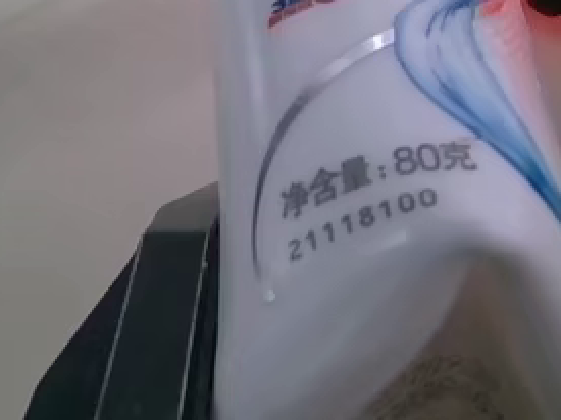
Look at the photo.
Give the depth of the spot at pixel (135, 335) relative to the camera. around 65 millimetres
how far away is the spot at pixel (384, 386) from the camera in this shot around 60 millimetres
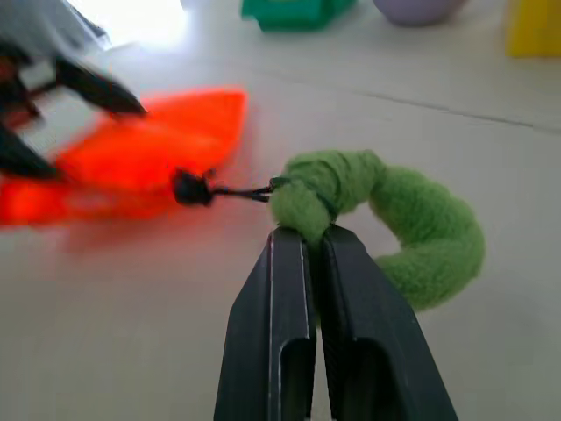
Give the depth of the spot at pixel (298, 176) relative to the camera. around 94 millimetres
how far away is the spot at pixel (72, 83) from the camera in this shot around 248 millimetres
